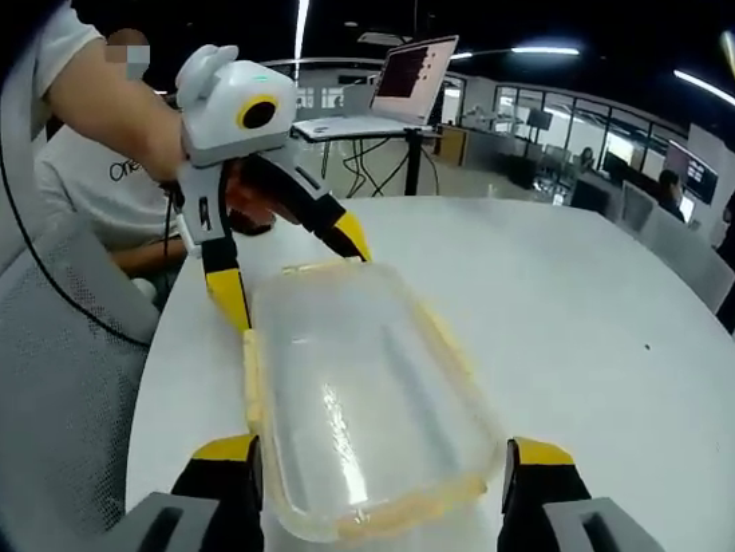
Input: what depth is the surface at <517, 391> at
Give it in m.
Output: about 0.202 m
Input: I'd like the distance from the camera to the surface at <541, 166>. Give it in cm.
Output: about 412.3 cm
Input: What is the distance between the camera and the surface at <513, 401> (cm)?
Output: about 19.5 cm
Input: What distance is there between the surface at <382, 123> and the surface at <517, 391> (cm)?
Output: about 59.0 cm
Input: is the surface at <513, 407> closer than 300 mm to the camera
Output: yes
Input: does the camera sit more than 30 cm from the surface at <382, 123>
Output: yes
